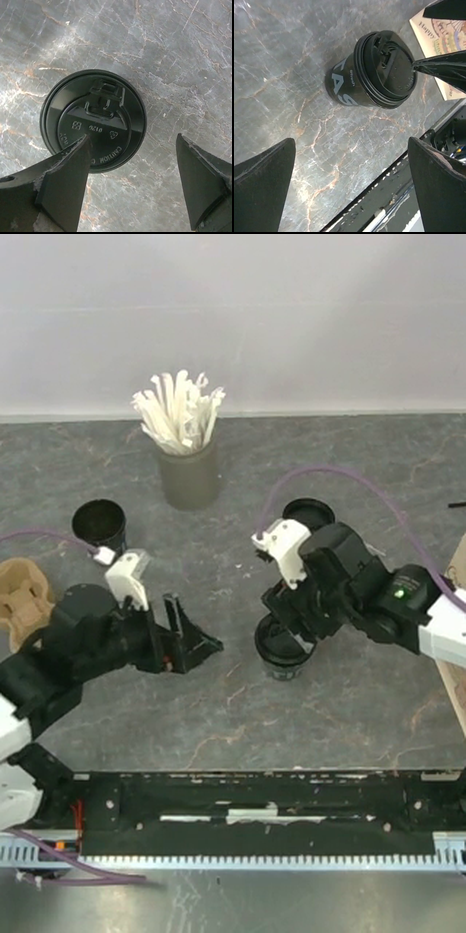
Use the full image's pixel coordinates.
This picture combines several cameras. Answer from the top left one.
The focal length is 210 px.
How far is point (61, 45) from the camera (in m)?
0.257
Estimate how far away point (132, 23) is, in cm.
26.1
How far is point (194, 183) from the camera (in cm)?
10.4
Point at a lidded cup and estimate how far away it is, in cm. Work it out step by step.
Location: (92, 121)
Edges: (48, 94), (141, 143)
Size in the image = √((141 − 48)² + (143 − 94)²) = 105 px
Physical size ≈ 8.6 cm
Distance from the camera = focal length × physical size ÷ size in the image = 210 × 8.6 ÷ 105 = 17.2 cm
